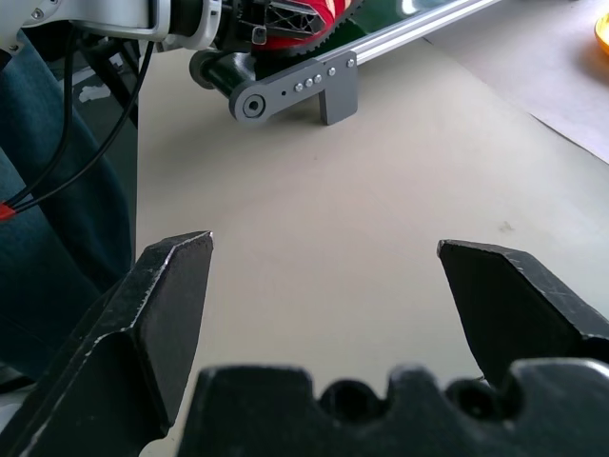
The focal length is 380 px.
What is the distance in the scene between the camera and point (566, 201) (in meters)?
0.29

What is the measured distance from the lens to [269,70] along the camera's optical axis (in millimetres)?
336

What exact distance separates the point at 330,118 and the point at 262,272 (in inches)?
7.38

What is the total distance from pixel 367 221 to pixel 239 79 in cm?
16.4

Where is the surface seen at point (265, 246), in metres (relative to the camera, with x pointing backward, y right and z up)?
(-0.306, -0.029, -0.015)

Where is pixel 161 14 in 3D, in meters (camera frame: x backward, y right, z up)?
(-0.249, -0.093, 0.143)

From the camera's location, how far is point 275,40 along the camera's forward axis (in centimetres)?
31.3

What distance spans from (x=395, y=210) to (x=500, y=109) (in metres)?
0.18

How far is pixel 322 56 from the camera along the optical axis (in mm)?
342

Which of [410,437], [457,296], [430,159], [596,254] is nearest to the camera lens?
[410,437]

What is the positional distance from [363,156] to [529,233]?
156 millimetres

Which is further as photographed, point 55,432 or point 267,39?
point 267,39

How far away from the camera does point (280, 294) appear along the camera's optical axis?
27.2cm

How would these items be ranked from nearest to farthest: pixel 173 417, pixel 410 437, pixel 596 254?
pixel 410 437, pixel 173 417, pixel 596 254

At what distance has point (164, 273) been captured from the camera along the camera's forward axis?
70 mm

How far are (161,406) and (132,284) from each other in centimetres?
2.2

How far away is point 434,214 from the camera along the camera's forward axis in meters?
0.30

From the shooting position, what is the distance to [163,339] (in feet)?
0.22

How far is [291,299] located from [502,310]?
200mm

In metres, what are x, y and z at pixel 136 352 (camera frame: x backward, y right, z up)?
(-0.060, -0.026, -0.020)

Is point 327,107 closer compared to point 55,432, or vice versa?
point 55,432

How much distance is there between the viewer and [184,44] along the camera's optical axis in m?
0.28

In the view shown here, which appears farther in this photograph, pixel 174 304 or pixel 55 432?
pixel 174 304
